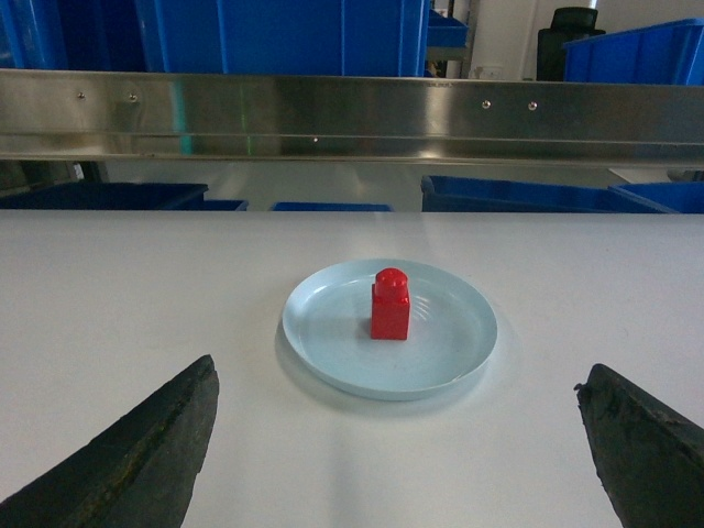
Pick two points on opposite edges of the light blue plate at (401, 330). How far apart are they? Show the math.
Real size: about 17.6 cm
Edge pixels: (283, 330), (497, 330)
Size in pixels = 497 - 283 = 214 px
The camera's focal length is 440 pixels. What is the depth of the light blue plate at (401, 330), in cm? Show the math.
Distance = focal length * real size / size in pixels = 440 * 17.6 / 214 = 36.2 cm
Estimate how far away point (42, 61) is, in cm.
47.7
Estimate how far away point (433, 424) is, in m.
0.302
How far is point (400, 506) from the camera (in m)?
0.253
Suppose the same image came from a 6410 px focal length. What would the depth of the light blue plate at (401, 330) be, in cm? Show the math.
Distance = focal length * real size / size in pixels = 6410 * 17.6 / 214 = 527.2 cm
